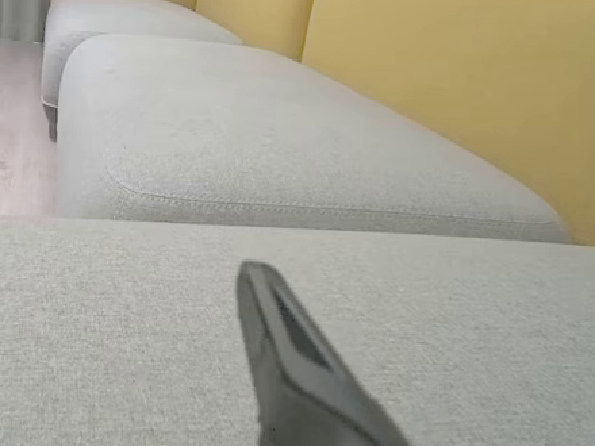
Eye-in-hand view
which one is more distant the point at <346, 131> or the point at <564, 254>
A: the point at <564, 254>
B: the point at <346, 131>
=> B: the point at <346, 131>
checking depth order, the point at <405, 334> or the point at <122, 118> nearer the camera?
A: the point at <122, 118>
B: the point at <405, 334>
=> B: the point at <405, 334>
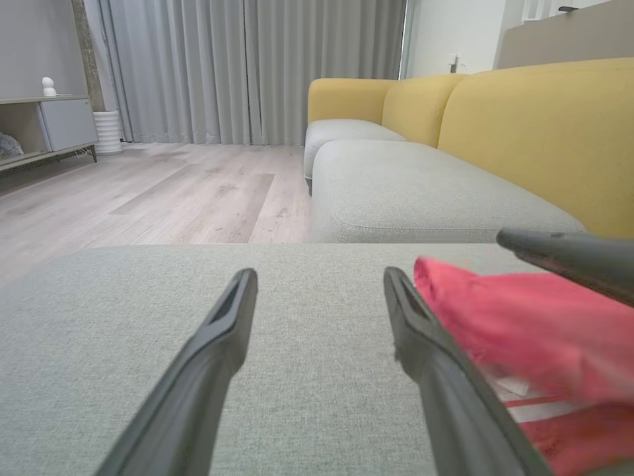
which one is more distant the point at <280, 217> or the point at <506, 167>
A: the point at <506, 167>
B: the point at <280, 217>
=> B: the point at <280, 217>
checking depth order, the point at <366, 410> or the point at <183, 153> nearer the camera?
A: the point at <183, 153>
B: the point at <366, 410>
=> B: the point at <366, 410>
